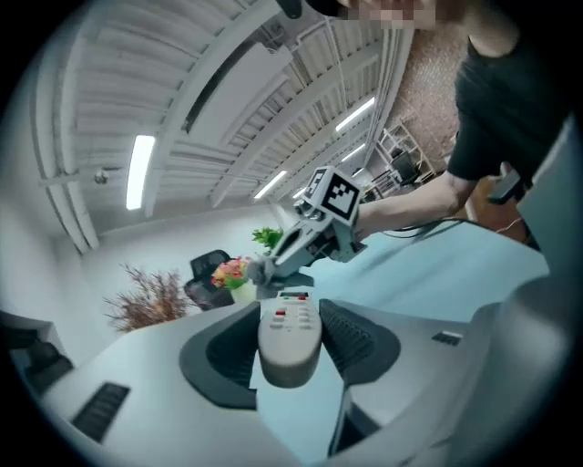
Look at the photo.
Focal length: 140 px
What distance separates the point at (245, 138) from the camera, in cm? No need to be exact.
278 cm
